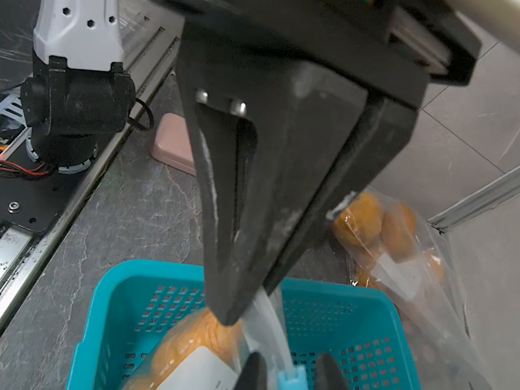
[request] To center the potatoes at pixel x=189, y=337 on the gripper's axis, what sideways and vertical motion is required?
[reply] It's 7.0 cm left and 10.1 cm down.
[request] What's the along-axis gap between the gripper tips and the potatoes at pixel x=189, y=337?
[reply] 9.1 cm from the fingertips.
